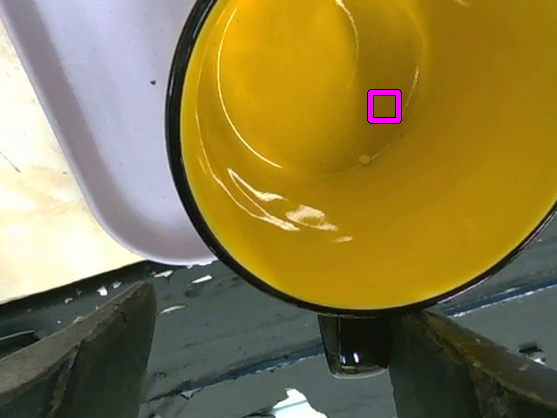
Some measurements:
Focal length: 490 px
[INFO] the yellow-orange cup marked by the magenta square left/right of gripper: right
